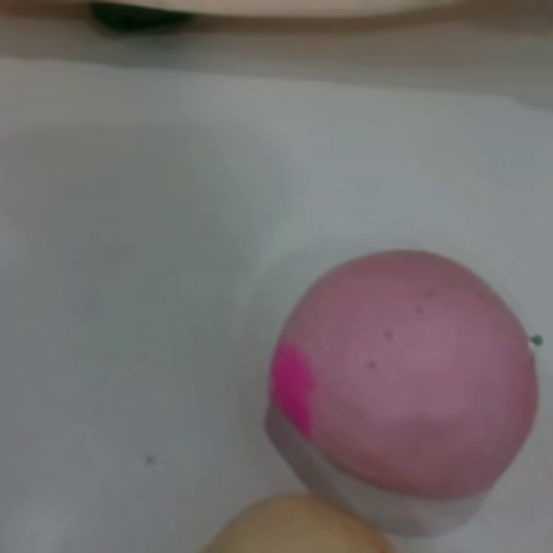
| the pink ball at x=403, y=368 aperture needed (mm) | 59 |
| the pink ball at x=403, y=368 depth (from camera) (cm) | 16.6 |
